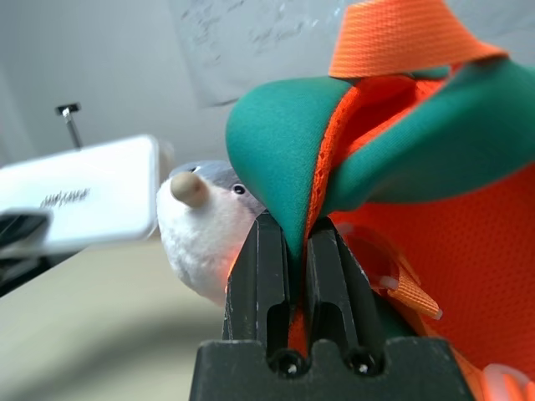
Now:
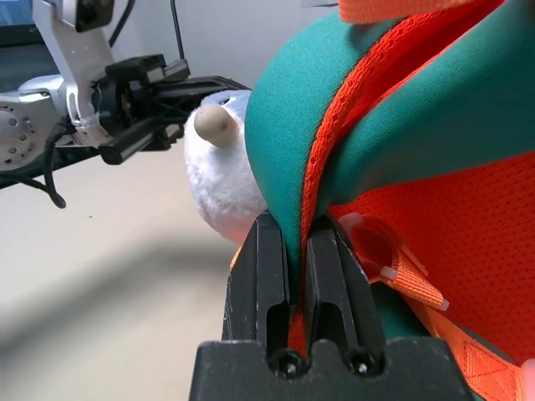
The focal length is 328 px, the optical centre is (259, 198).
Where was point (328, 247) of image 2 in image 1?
on the gripper
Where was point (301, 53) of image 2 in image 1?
moved
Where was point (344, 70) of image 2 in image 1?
moved
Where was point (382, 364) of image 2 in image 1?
on the gripper
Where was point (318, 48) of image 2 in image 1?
moved
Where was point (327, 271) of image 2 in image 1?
on the gripper
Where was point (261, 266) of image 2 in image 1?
on the gripper
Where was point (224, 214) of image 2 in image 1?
moved
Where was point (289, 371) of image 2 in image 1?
on the gripper
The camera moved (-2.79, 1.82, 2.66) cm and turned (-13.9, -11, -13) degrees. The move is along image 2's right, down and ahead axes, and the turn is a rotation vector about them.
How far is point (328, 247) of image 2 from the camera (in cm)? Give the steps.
In image 1: it moves with the camera, so can't triangulate
Depth ~ 9.5 cm
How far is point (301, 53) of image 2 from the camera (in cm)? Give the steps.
In image 1: it moved, so can't triangulate
Depth ~ 9.6 cm
